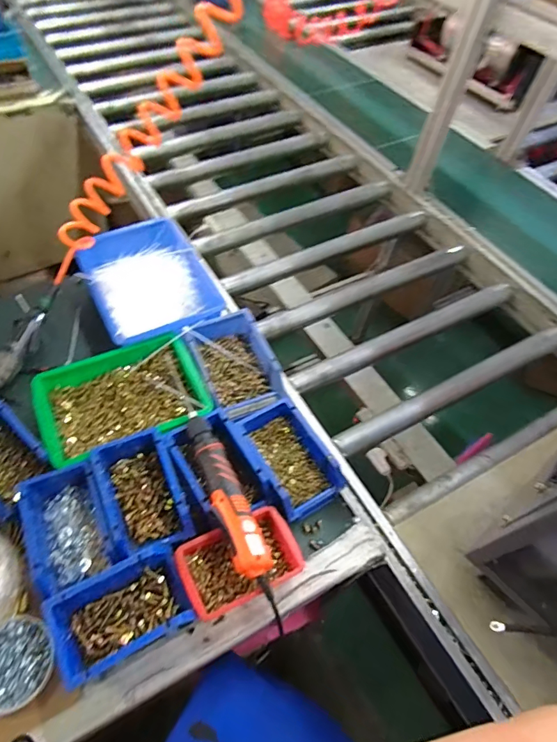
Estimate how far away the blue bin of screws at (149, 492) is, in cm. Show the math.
Edges: (136, 434), (172, 541)
Actual size ~ 15.9 cm
Apparent size = sqrt((172 - 136)**2 + (541 - 434)**2) = 113 px
Focal length ~ 430 px
Distance = focal length * actual size / apparent size = 430 * 15.9 / 113 = 60.5 cm
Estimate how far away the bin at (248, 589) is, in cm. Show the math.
Edges: (184, 589), (294, 538)
Actual size ~ 16.4 cm
Apparent size = sqrt((294 - 184)**2 + (589 - 538)**2) = 121 px
Distance = focal length * actual size / apparent size = 430 * 16.4 / 121 = 58.3 cm
